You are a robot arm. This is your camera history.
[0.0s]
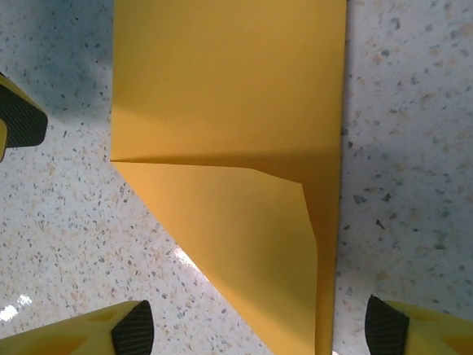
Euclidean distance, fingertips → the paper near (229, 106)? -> 8.9 centimetres
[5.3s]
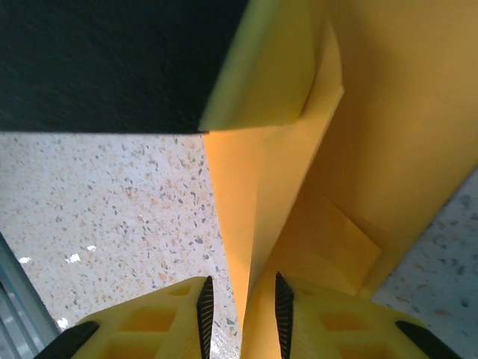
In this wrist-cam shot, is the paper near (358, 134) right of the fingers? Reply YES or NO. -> YES
